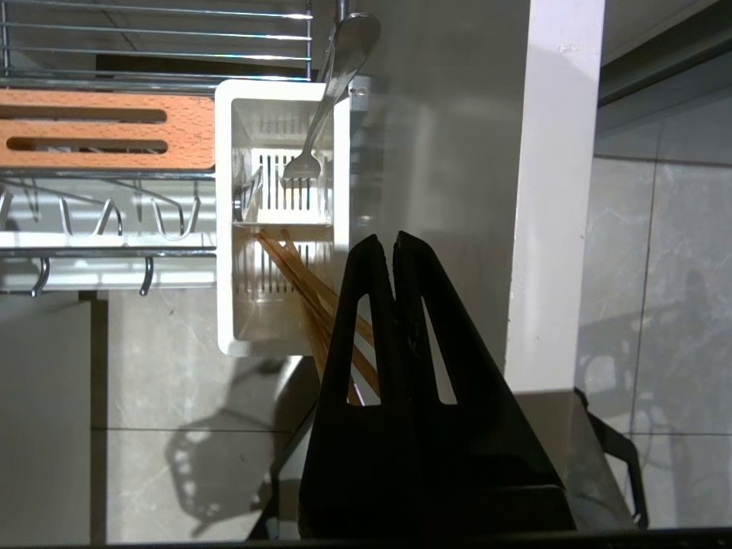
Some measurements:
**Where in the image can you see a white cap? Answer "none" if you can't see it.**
none

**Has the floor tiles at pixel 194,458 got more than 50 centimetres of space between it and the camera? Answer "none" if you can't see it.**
yes

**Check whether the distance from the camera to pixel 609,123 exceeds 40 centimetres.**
yes

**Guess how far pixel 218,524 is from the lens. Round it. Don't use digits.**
eighty-six centimetres

